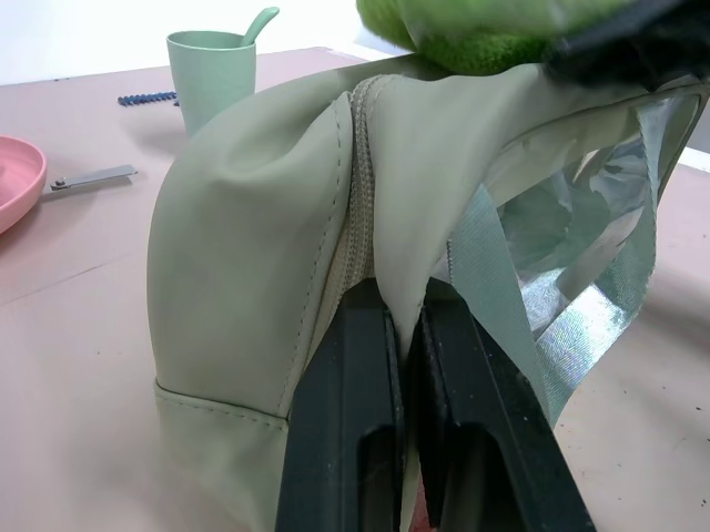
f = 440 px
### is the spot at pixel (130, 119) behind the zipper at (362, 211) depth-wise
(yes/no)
yes

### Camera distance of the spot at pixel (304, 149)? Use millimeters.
98 mm

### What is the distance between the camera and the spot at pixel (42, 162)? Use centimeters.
30.0 cm

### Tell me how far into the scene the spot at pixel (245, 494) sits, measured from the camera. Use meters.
0.126 m

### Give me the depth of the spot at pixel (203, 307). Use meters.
0.112 m

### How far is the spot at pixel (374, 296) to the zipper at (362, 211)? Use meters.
0.022 m

